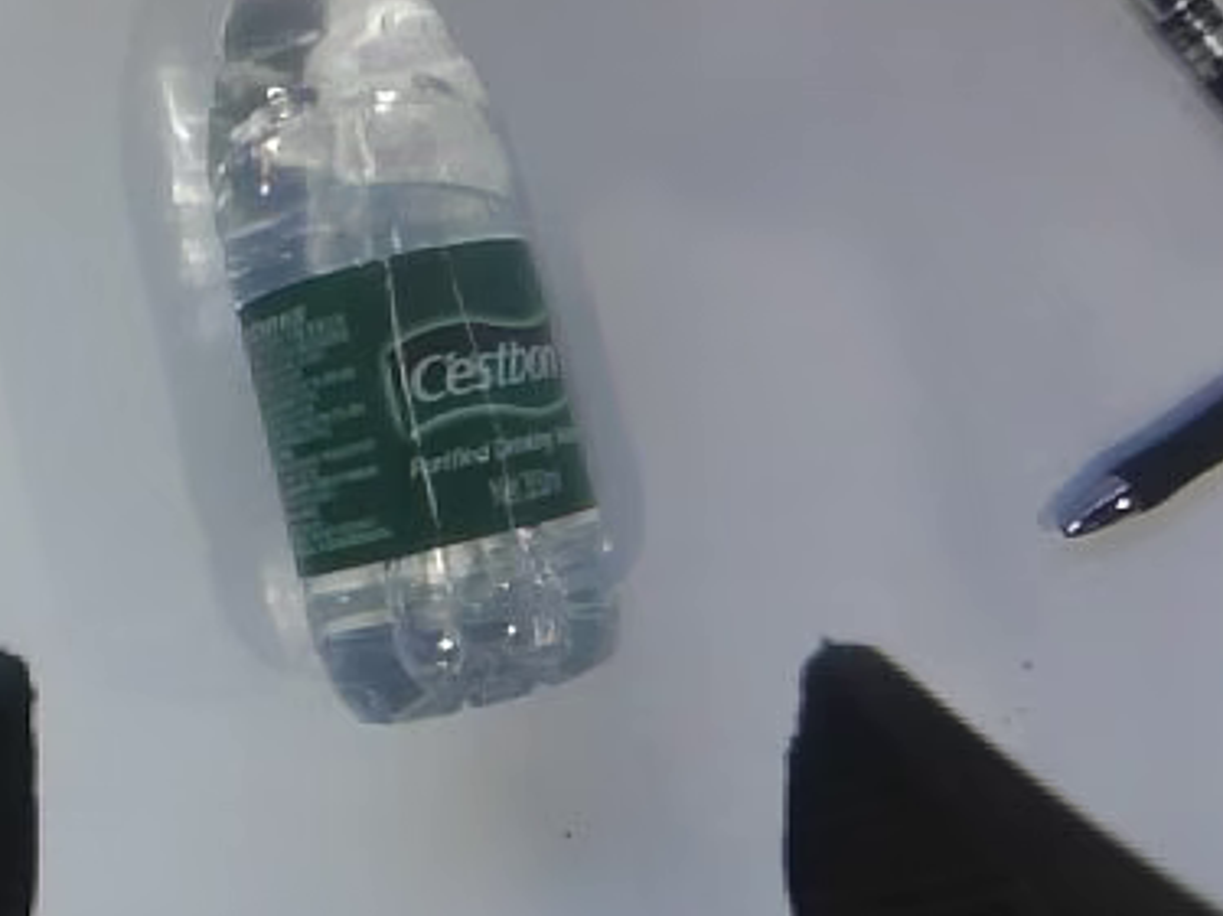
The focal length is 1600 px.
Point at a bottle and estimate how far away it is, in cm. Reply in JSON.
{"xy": [396, 327], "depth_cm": 28.7}
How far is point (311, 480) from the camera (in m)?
0.293
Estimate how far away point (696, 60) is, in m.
0.357
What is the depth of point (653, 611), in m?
0.344
